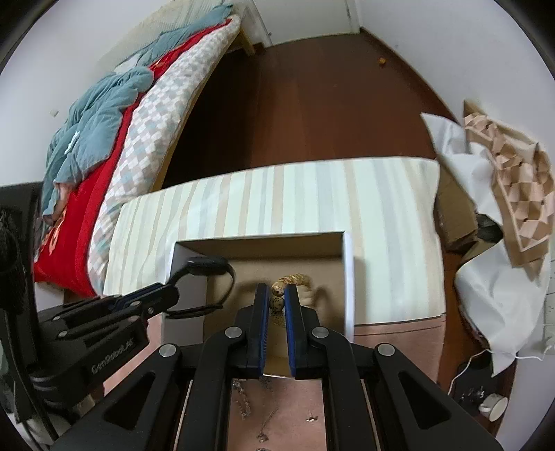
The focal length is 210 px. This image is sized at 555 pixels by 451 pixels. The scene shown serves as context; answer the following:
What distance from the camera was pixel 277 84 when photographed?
1.112 meters

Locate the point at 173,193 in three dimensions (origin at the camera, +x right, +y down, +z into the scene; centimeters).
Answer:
(-18.5, -7.7, 35.0)

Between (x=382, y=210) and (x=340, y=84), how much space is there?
1136mm

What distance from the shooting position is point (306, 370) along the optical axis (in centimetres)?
6.4

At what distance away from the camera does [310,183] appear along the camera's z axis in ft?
0.886

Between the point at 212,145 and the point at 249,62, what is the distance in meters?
1.059

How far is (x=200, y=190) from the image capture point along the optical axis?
12.75 inches

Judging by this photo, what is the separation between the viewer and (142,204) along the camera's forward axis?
1.217ft

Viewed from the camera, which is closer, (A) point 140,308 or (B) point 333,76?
(A) point 140,308

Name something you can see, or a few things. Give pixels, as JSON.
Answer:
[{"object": "tan speckled bead bracelet", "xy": [295, 279]}]

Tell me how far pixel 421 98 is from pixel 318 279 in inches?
48.18

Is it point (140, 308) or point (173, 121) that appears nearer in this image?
point (140, 308)

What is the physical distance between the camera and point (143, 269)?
0.997 ft

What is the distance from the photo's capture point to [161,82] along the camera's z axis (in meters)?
0.576

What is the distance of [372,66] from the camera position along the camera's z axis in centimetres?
96.0

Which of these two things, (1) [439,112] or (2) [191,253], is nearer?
(2) [191,253]

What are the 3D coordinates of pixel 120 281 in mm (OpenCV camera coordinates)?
(-298, 87, 325)

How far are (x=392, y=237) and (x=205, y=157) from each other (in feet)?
3.429
